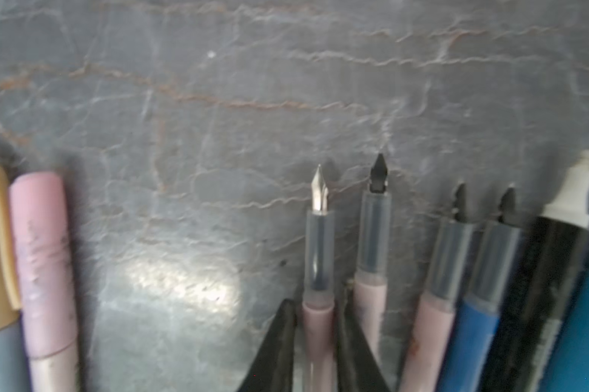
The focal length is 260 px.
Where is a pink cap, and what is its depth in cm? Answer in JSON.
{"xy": [40, 261], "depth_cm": 8.5}
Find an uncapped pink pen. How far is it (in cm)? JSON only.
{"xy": [318, 249], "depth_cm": 9.2}
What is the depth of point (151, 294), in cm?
9.8
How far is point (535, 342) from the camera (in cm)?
9.0
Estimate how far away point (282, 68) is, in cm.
9.6
